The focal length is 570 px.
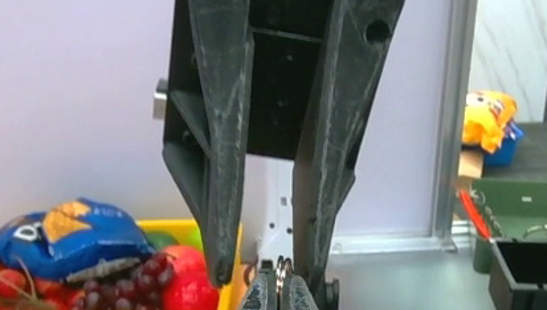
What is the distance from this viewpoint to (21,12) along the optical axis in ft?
2.623

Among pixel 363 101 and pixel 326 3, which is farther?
pixel 326 3

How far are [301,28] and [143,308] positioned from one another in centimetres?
55.5

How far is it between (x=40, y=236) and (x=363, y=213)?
1.576 ft

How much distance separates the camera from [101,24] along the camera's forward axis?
80.9 centimetres

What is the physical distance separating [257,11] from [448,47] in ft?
2.225

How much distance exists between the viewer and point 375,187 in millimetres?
898

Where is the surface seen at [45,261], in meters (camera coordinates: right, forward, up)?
(-0.289, 0.719, -0.136)

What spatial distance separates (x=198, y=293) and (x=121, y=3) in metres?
0.403

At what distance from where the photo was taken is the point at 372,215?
0.915 m

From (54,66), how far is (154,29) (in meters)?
0.152

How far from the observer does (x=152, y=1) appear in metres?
0.800

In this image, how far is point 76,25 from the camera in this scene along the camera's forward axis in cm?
80.8

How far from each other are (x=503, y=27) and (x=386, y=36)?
4099 mm

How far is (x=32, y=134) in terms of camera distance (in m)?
0.859

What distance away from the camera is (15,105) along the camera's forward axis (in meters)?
0.844

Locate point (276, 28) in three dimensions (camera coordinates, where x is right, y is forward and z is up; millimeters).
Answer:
(1, 200, 42)

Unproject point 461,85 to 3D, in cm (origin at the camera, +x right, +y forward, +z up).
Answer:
(27.0, 83.3, 9.8)

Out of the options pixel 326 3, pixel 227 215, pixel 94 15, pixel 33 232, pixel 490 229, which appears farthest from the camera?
pixel 490 229

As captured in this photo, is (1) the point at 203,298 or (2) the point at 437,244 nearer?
(1) the point at 203,298

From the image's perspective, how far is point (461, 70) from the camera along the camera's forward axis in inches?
32.50

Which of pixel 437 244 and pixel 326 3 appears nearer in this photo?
pixel 326 3

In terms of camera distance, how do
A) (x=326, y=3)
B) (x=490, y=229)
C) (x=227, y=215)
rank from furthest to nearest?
(x=490, y=229) → (x=326, y=3) → (x=227, y=215)
